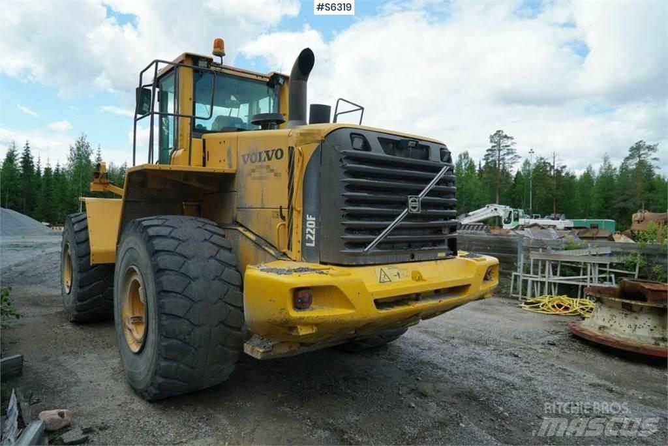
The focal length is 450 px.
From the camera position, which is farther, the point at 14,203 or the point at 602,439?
the point at 14,203

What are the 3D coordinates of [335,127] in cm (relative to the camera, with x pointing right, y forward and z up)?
(1, 318, 68)

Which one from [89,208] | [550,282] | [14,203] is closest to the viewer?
[89,208]

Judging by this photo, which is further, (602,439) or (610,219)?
(610,219)

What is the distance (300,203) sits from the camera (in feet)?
10.7

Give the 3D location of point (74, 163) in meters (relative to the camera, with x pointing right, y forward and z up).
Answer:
(-26.46, 45.66, 6.08)

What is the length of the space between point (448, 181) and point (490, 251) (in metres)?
7.14

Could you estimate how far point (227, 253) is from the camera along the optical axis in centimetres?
330

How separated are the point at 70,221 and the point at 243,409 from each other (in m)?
4.04

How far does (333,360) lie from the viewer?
4.54 meters

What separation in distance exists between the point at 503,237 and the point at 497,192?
167 ft

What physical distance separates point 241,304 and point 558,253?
7242 mm

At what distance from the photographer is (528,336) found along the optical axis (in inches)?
241

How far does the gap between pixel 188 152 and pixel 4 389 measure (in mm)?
2436

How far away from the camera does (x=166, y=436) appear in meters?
2.91

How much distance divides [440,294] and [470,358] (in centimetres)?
178

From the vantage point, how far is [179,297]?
121 inches

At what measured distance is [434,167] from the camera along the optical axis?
12.2 ft

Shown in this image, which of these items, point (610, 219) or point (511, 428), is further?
point (610, 219)

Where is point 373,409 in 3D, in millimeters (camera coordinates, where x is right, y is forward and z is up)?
(305, 3465, -1444)

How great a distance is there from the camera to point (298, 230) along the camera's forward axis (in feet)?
10.8

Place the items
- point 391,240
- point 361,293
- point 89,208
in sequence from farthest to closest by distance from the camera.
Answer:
point 89,208
point 391,240
point 361,293

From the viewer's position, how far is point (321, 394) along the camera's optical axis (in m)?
3.68
